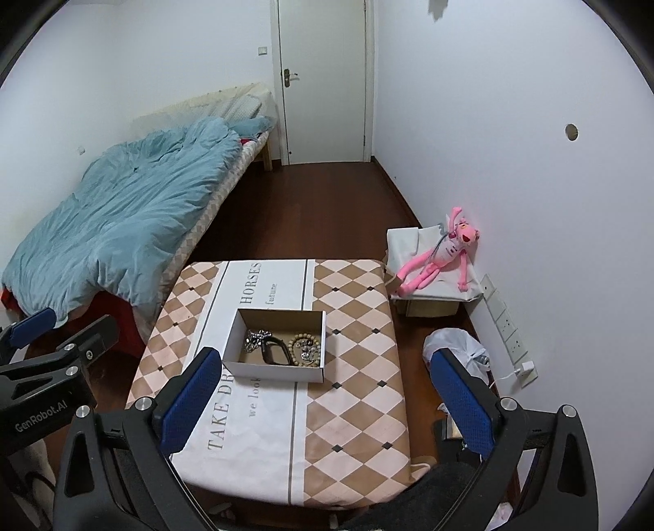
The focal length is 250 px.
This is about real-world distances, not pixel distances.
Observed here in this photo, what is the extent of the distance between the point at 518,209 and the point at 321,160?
2227 millimetres

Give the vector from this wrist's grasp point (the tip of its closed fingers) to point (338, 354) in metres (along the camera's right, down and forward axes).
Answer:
(0.026, 0.116, 0.355)

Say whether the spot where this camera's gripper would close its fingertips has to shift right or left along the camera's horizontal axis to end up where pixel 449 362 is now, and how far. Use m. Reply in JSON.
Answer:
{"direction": "right", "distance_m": 0.050}

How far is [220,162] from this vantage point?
1089mm

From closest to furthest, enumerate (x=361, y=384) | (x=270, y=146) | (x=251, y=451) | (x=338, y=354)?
1. (x=251, y=451)
2. (x=361, y=384)
3. (x=338, y=354)
4. (x=270, y=146)

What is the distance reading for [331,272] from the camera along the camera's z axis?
2.131 feet

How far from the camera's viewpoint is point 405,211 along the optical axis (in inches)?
67.19

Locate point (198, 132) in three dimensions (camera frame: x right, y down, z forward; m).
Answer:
(-0.970, -1.113, 1.517)

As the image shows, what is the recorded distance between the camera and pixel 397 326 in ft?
3.42

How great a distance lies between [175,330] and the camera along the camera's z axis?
52.0cm

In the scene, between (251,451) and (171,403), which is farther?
(251,451)

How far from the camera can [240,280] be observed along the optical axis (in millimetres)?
637

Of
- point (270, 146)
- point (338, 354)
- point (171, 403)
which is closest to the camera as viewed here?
point (171, 403)

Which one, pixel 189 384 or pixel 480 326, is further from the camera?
pixel 480 326

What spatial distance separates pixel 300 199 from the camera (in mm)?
1890

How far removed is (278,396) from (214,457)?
6.83 inches

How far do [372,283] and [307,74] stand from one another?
2248mm

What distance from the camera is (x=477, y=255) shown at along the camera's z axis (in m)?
0.87

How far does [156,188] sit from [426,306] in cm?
124.1

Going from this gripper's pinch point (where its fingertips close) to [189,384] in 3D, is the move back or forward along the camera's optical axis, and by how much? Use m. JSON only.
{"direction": "back", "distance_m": 0.052}

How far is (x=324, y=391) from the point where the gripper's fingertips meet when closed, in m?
0.34

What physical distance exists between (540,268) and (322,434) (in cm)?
70.8

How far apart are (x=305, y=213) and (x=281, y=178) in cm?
73.2

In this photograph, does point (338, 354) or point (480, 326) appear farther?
point (480, 326)

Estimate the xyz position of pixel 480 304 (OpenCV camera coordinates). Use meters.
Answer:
(0.620, 0.104, 0.862)

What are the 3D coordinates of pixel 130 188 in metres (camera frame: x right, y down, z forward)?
(-1.082, -0.499, 1.024)

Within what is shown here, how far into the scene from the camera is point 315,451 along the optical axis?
34.7cm
